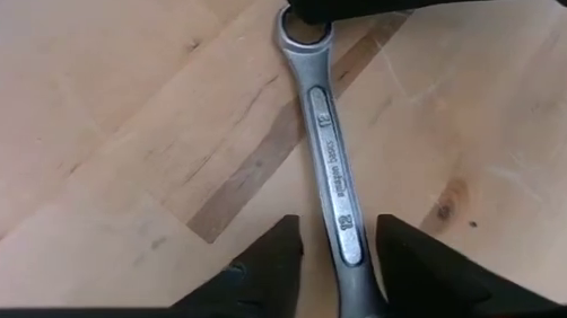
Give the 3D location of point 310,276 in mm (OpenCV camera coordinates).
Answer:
(7, 29, 88)

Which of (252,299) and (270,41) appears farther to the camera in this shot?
(270,41)

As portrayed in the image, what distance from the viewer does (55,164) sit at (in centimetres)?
9.7

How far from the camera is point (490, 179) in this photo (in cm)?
9.7

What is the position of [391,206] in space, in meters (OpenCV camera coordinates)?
(0.028, 0.012, 0.093)

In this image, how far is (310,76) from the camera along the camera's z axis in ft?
0.312

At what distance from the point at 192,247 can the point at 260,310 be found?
31 mm

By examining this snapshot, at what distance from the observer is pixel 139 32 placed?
0.105 m

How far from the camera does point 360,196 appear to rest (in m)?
0.092

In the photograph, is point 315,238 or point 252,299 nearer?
point 252,299

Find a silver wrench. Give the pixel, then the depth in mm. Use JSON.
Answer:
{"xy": [331, 157], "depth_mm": 90}

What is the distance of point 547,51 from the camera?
0.114 m

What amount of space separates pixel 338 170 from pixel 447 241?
35 mm

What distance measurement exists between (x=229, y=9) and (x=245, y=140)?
37 millimetres

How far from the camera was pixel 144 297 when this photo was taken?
0.085 meters

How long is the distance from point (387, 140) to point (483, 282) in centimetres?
4.4

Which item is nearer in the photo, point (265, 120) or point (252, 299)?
point (252, 299)

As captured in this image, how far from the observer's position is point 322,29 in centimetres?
10.1
